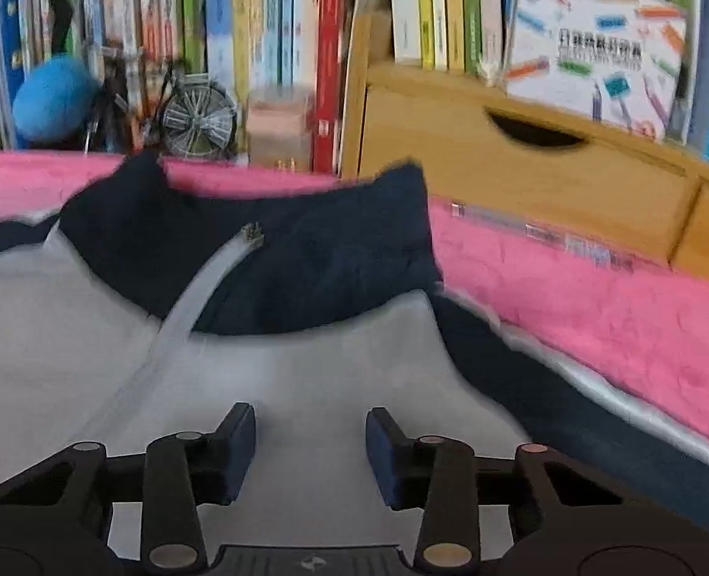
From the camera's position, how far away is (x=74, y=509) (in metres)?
0.058

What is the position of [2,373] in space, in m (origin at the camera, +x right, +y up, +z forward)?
(-0.130, -0.031, 0.134)

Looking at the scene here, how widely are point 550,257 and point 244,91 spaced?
0.854 ft

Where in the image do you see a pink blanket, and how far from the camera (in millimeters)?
[633, 303], 245 millimeters

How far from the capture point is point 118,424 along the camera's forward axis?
0.131 metres

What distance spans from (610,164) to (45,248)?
0.335 meters

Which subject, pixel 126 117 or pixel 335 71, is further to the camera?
pixel 126 117

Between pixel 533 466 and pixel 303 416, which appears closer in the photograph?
pixel 533 466

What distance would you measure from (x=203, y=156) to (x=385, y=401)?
29.0 centimetres

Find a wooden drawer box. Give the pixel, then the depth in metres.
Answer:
(520, 178), 0.286 metres

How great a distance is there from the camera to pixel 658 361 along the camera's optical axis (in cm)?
20.6

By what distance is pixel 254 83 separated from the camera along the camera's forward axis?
33.9 cm

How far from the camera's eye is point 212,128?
35.1cm

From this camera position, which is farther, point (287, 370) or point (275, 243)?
point (275, 243)

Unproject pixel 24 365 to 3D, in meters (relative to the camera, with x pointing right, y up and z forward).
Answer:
(-0.122, -0.028, 0.140)

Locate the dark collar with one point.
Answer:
(277, 259)

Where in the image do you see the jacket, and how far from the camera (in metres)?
[52, 366], 0.142 metres

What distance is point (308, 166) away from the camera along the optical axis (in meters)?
0.331

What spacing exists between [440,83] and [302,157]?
112mm

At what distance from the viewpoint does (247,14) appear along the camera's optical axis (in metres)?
0.311

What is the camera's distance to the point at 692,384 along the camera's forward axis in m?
0.193
